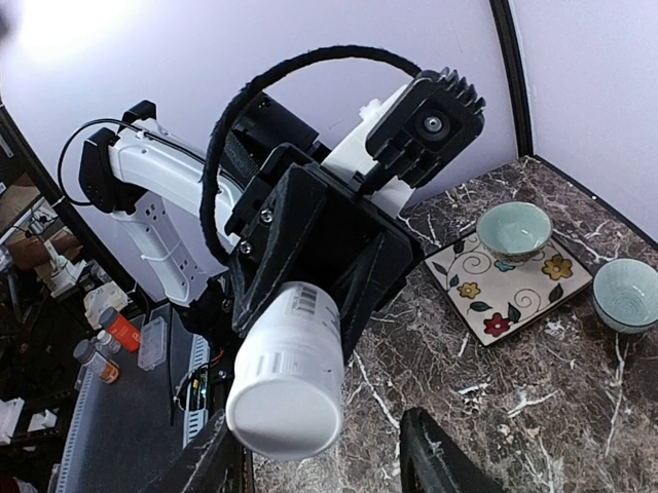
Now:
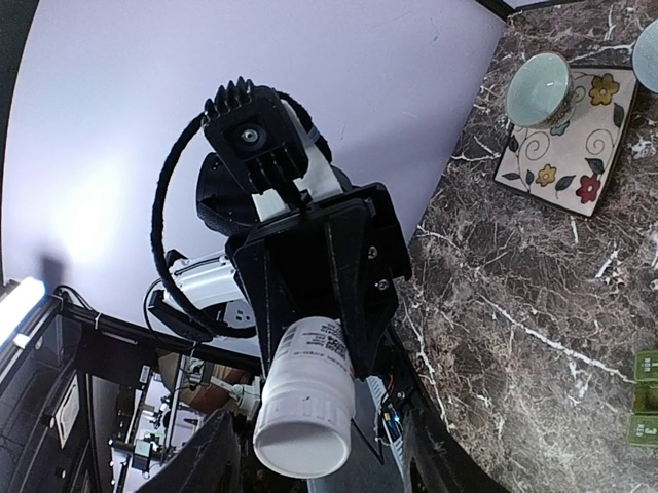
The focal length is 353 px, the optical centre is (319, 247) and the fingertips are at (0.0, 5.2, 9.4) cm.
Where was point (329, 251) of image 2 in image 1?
[370, 255]
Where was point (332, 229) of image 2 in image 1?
[384, 243]
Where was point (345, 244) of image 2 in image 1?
[387, 266]
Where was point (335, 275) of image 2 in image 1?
[366, 280]
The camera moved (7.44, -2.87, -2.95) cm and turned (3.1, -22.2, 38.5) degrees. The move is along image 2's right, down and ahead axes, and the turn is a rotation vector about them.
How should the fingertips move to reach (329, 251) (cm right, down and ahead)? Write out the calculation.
In image 1: (370, 255)
Lens distortion: small
Corrected for the turn = (370, 255) rotated by (-3.1, 22.2, -38.5) degrees = (514, 188)
Parallax in x = 514 - 329 = 185 px
Pixels from centre = 514 - 319 = 195 px
Depth = (focal length · move right - pixels from centre · move ahead) / parallax = (353 · 7.44 - 195 · (-2.95)) / 185 = (2626.32 - (-575.25)) / 185 = 3201.57 / 185 = 17.3 cm
Right of the camera = (x - centre x) · depth / focal length = (329 - 319) · 17.3 / 353 = 0.5 cm
Down from the camera = (y - centre y) · depth / focal length = (251 - 247) · 17.3 / 353 = 0.2 cm
Offset = (right, down, depth) - fingertips = (0.5, 0.2, 17.3) - (0.0, 5.2, 9.4) = (0.5, -5.0, 7.9) cm
Between the fingers? no
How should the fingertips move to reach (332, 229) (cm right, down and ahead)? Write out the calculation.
In image 1: (384, 243)
Lens distortion: small
Corrected for the turn = (384, 243) rotated by (-3.1, 22.2, -38.5) degrees = (519, 167)
Parallax in x = 519 - 332 = 187 px
Pixels from centre = 519 - 319 = 200 px
Depth = (focal length · move right - pixels from centre · move ahead) / parallax = (353 · 7.44 - 200 · (-2.95)) / 187 = (2626.32 - (-590)) / 187 = 3216.32 / 187 = 17.2 cm
Right of the camera = (x - centre x) · depth / focal length = (332 - 319) · 17.2 / 353 = 0.6 cm
Down from the camera = (y - centre y) · depth / focal length = (229 - 247) · 17.2 / 353 = -0.9 cm
Offset = (right, down, depth) - fingertips = (0.6, -0.9, 17.2) - (0.0, 5.2, 9.4) = (0.6, -6.1, 7.8) cm
Between the fingers? no
